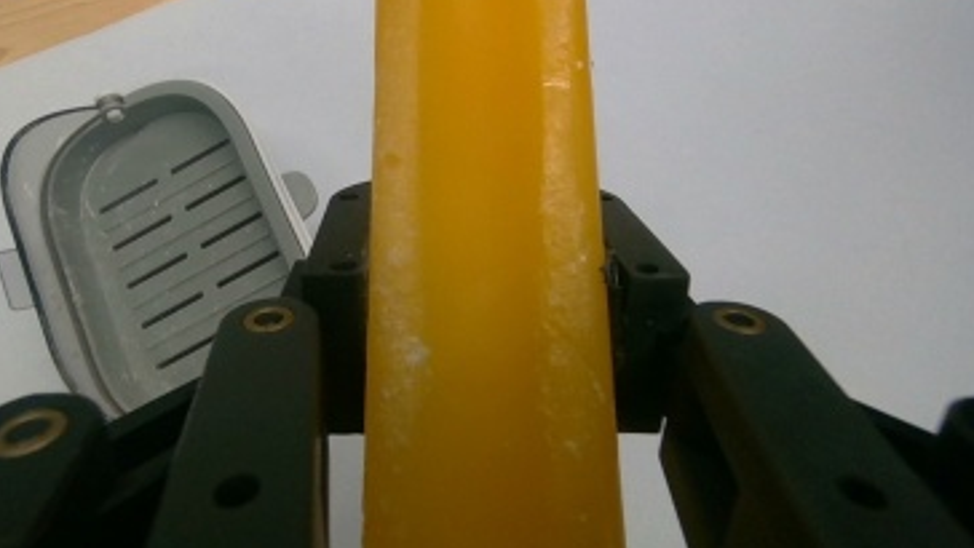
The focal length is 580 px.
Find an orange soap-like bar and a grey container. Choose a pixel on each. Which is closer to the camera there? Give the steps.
Orange soap-like bar: at (491, 490), depth ≈ 7.1 cm
Grey container: at (159, 231), depth ≈ 21.5 cm
Compare the depths: 7.1 < 21.5
Closer to the camera: orange soap-like bar
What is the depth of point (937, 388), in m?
0.27
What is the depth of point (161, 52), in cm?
27.0
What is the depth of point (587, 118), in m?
0.09
